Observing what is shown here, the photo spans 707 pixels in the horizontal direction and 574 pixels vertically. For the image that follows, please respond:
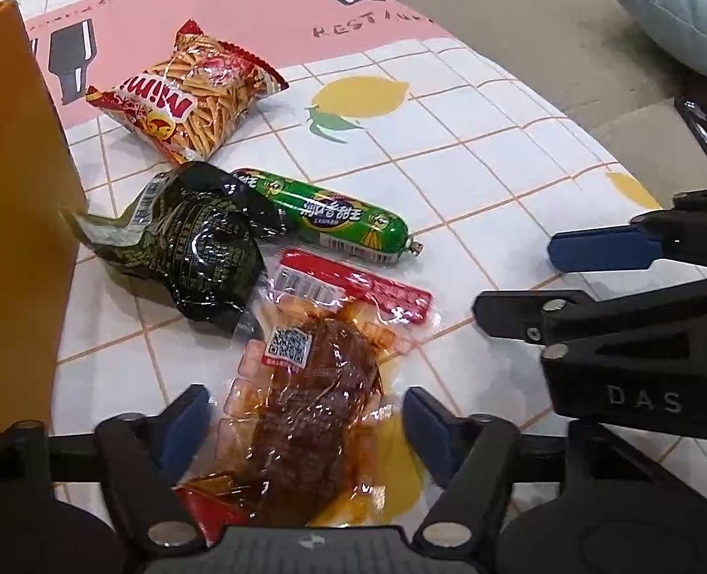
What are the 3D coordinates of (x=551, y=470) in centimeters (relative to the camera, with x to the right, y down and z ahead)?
(4.2, 3.8, 8.7)

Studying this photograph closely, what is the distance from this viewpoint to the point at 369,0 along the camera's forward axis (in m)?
0.333

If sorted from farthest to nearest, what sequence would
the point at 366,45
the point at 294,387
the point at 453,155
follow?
the point at 366,45, the point at 453,155, the point at 294,387

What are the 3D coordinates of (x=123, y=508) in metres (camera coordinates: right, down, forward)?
(-0.036, 0.036, 0.063)

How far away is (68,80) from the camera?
0.831ft

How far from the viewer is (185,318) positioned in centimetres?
15.9

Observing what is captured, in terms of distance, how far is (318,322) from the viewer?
143 mm

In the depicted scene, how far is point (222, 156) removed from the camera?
209mm

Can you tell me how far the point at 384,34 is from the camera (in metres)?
0.297

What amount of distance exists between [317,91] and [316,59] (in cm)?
3.9

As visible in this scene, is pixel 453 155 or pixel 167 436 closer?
pixel 167 436

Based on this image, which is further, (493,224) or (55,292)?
(493,224)

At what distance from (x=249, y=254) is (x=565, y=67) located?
0.304 meters

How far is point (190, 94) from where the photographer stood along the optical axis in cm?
19.4

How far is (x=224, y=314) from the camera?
147 millimetres

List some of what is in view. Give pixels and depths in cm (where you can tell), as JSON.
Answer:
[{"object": "table", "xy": [466, 120], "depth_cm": 24.3}, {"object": "clear meat pack", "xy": [309, 389]}, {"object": "dark packet", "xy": [190, 245], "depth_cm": 14.7}, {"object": "sausage", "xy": [335, 220], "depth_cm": 17.0}]

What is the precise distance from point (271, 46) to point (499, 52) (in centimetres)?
16.9

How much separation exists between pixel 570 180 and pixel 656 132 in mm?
138
